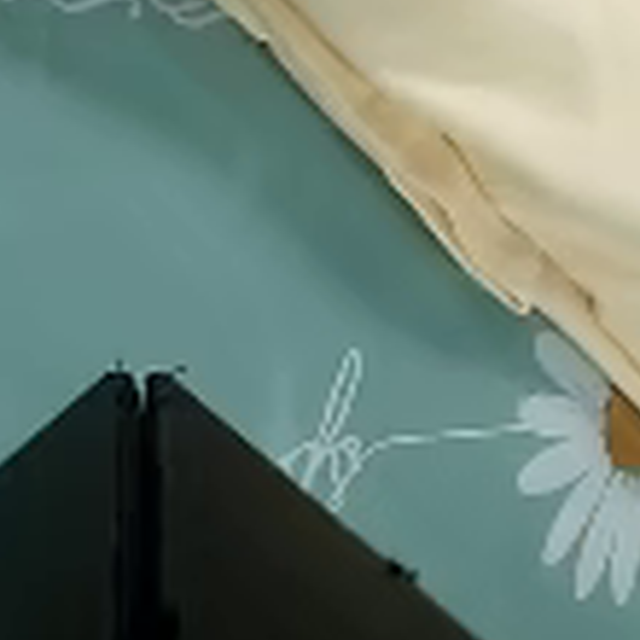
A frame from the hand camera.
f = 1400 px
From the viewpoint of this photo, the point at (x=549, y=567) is 45.4 centimetres away.
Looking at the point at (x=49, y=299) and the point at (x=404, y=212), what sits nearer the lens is the point at (x=49, y=299).
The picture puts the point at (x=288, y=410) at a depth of 37.7 centimetres.
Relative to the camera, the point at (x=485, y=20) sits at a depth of 35.6 centimetres.
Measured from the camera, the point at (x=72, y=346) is 33.0 centimetres away.
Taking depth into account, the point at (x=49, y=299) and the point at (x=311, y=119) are 9.2 centimetres apart.
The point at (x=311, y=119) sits 37.2 centimetres from the camera.
